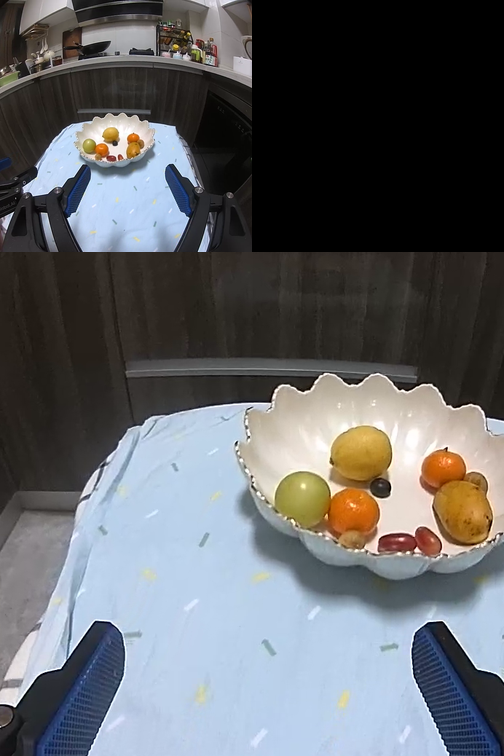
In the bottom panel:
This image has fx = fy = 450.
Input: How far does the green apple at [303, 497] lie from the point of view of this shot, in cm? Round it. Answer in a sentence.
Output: The green apple at [303, 497] has a depth from the camera of 36 cm.
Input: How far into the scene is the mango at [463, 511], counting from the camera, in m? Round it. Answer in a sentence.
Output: The distance from the camera to the mango at [463, 511] is 0.37 m.
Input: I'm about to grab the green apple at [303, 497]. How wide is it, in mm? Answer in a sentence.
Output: To fit around the green apple at [303, 497], the fingers should spread 47 mm.
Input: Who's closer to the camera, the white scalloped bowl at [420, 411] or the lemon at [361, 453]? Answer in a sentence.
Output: Depth-wise, of the white scalloped bowl at [420, 411] and the lemon at [361, 453], the nearer is the lemon.
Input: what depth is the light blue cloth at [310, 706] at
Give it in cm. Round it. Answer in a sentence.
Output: Looking through the camera, the light blue cloth at [310, 706] is about 28 cm away.
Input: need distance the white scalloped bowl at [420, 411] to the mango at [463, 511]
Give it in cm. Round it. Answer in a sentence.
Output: The 3D distance between the white scalloped bowl at [420, 411] and the mango at [463, 511] comes to 17 cm.
